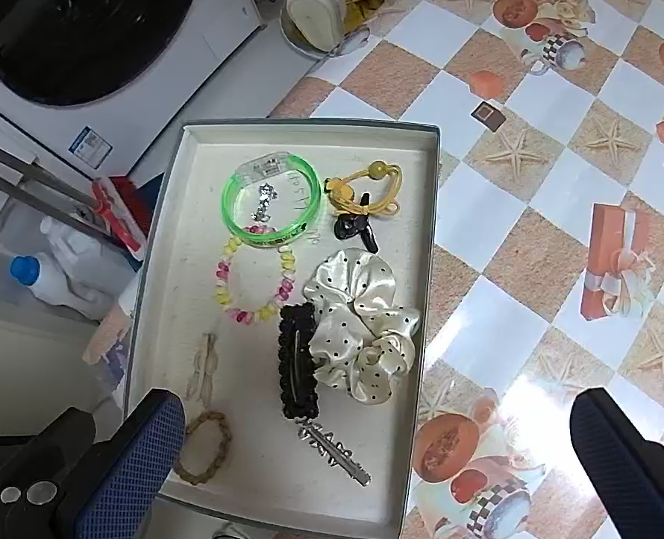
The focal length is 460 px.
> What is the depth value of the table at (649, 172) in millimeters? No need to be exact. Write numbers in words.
Three hundred ten millimetres
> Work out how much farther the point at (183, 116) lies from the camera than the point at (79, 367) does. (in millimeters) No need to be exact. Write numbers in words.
Two hundred twenty millimetres
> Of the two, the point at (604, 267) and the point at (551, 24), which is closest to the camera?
The point at (604, 267)
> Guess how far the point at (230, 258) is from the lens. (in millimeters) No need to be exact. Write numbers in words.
Three hundred forty-five millimetres
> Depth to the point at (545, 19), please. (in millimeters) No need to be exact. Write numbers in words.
Three hundred sixty millimetres
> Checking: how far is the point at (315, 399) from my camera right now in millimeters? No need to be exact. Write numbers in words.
Three hundred three millimetres
